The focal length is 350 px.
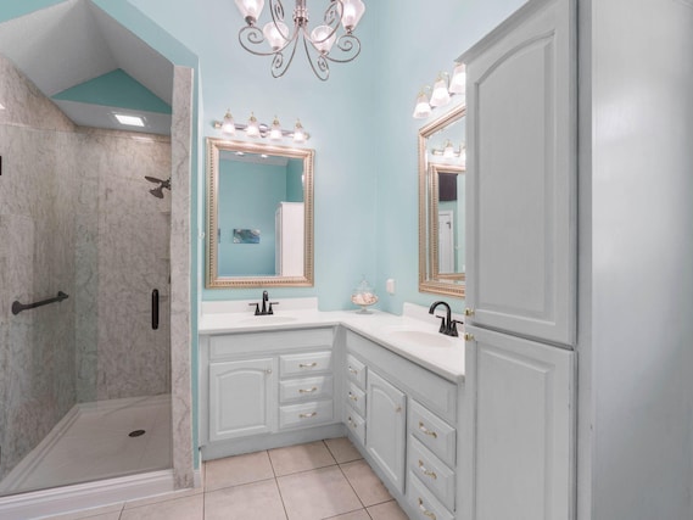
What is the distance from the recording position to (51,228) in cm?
209

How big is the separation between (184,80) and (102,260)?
1495 mm

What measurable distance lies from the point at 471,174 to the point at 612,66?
431mm

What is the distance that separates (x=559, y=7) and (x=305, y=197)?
2054 millimetres

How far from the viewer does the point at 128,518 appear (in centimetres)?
161

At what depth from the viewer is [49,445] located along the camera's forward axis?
2009 mm

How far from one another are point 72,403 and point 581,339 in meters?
3.09

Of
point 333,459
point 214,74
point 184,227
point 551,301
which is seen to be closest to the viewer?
point 551,301

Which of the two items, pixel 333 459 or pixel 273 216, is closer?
pixel 333 459

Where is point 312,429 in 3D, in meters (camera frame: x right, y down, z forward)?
(-0.24, 1.14, 2.33)

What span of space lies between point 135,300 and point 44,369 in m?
0.67

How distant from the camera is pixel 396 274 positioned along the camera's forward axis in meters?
2.66

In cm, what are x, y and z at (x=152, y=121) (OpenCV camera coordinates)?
(-138, -98, 239)

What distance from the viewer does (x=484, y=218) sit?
1.15 meters

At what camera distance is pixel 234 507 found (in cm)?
171

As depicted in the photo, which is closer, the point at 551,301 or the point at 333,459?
the point at 551,301

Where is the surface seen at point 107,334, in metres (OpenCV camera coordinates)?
(-1.81, 0.56, 2.54)

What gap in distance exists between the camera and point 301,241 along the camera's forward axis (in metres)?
2.75

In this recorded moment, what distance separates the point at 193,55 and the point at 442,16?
1508 millimetres

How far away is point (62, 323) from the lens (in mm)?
2274

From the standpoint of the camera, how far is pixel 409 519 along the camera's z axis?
1645 millimetres

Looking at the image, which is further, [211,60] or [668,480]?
[211,60]

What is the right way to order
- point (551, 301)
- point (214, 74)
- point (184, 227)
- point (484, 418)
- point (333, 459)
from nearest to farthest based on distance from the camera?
1. point (551, 301)
2. point (484, 418)
3. point (184, 227)
4. point (333, 459)
5. point (214, 74)
